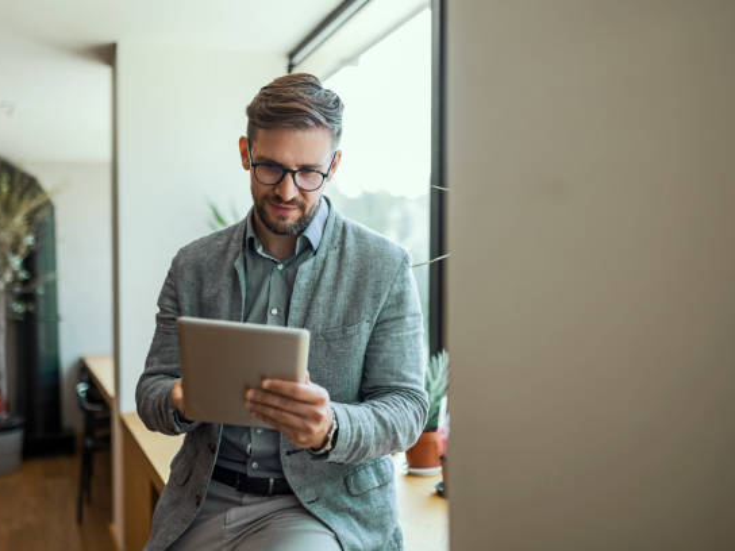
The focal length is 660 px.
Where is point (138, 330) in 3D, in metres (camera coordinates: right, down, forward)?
(-1.13, 0.27, 3.21)

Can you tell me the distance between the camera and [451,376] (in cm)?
85

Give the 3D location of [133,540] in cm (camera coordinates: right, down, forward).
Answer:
(-112, 127, 312)

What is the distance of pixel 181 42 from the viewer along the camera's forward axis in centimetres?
312

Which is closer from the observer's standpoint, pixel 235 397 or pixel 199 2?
pixel 235 397

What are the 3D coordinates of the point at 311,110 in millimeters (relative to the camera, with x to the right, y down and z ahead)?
(-122, -358, 1422)

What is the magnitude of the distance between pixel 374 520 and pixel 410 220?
5.18 ft

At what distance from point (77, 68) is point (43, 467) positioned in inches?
156

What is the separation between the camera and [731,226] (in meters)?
0.59

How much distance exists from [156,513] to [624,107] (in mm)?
1297

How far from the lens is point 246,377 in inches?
44.3

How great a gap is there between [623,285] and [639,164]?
0.12m

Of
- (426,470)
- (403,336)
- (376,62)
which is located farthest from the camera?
(376,62)

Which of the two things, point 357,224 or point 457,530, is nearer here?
point 457,530

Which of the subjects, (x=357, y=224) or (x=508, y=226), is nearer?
(x=508, y=226)

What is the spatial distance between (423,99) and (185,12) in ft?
3.55

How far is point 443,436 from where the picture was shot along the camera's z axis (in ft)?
7.21

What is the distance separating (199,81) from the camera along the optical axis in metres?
3.21

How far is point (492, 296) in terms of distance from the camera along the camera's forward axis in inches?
31.3

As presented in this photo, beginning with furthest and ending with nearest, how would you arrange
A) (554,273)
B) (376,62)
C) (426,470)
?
(376,62) > (426,470) > (554,273)

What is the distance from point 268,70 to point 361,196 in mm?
837

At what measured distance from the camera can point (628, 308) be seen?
2.18ft

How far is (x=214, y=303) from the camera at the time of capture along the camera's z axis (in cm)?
148
